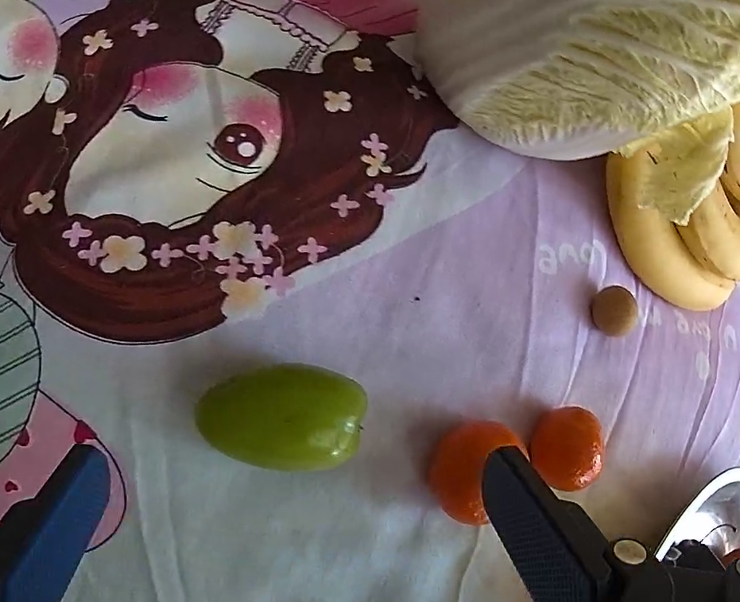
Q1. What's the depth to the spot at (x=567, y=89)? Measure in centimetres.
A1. The camera is 16.0 centimetres from the spot at (x=567, y=89).

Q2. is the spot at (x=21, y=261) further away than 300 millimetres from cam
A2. No

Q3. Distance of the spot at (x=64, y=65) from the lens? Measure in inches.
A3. About 6.3 inches from the camera.

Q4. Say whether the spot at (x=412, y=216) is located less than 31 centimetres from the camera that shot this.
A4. Yes

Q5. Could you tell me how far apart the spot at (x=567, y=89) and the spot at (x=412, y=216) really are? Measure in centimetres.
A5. It comes to 8.4 centimetres.

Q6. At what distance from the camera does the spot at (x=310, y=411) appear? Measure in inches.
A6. Maybe 5.8 inches.

